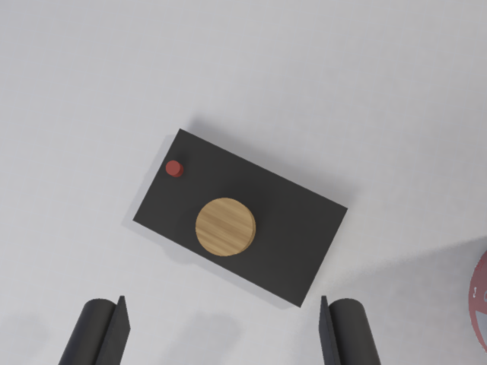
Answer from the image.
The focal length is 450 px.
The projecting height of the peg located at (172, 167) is 0.007 metres.
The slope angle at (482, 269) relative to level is 90 deg.
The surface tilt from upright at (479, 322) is 0 deg.
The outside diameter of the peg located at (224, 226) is 0.025 metres.
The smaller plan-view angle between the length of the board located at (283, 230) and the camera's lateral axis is 27 deg.
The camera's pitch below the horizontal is 80 deg.
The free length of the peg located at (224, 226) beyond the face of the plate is 0.015 metres.
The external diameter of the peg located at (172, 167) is 0.007 metres.
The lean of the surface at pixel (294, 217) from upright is 90 deg.
